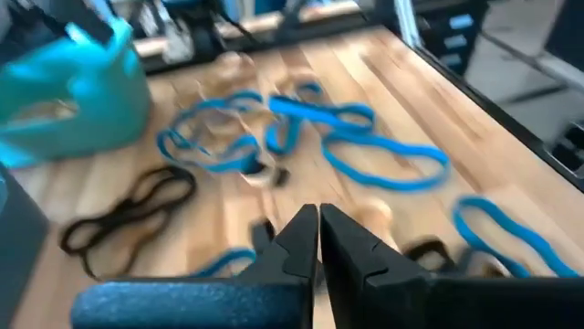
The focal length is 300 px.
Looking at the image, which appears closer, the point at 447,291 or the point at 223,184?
the point at 447,291

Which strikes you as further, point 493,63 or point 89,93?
point 493,63

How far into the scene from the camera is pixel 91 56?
482 millimetres

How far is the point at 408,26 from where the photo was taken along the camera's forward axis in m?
0.54

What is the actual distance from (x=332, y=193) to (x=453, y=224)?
4.85 inches

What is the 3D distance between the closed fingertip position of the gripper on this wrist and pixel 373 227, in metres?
0.20

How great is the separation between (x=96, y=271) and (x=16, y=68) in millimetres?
408

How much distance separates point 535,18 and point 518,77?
92.3 centimetres

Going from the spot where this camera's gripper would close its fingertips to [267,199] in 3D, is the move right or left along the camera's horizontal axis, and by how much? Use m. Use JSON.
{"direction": "left", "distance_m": 0.040}

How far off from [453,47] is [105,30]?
2.207 feet

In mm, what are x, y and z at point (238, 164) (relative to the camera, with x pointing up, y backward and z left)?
(4, -352, 66)

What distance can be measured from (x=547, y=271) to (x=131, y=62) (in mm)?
535

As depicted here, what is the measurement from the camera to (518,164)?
0.33 meters

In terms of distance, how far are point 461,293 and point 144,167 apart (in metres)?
0.42

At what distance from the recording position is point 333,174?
1.144 ft

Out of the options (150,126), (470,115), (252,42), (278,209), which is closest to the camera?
(278,209)

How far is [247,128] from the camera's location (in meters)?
0.41

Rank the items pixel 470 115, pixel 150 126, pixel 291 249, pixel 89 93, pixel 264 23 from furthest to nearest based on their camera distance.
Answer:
pixel 264 23
pixel 150 126
pixel 470 115
pixel 89 93
pixel 291 249

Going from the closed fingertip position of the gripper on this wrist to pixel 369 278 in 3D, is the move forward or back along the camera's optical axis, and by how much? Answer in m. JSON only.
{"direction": "back", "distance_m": 0.051}

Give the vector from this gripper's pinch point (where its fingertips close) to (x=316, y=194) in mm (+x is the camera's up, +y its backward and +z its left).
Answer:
(-11, -222, -15)

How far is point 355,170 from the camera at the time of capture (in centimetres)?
33.7

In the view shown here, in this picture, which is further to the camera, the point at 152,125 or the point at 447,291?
the point at 152,125

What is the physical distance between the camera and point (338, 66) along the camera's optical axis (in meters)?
0.52

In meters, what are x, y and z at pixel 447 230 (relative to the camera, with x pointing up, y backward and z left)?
(-0.061, -0.283, -0.148)

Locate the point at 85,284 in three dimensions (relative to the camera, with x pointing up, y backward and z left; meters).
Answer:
(-0.115, -0.288, 0.205)

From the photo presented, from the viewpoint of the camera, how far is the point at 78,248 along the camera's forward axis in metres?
0.31

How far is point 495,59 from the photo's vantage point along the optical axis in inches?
79.16
